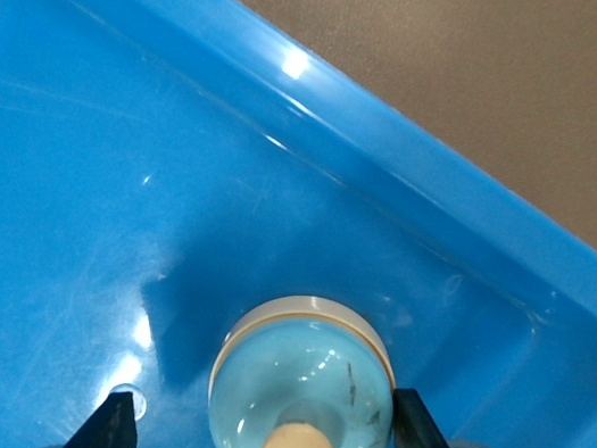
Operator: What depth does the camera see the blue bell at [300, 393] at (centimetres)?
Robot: The blue bell at [300, 393] sits about 12.5 cm away.
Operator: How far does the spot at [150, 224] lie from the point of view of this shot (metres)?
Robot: It's about 0.155 m away.
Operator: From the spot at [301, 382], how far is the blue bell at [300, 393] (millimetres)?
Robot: My estimate is 3 mm.
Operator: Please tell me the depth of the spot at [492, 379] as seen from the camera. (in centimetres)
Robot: It's roughly 15.7 cm from the lens.
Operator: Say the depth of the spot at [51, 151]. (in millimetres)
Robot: It's roughly 152 mm from the lens.
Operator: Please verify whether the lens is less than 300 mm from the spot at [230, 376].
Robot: Yes
